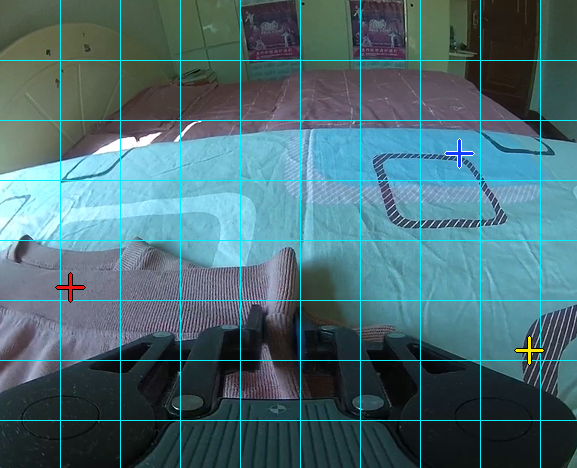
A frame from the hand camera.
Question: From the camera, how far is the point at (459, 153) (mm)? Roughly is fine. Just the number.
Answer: 281

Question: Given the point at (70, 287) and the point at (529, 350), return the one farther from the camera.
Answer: point at (70, 287)

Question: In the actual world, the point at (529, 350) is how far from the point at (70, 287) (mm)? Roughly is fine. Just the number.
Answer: 291

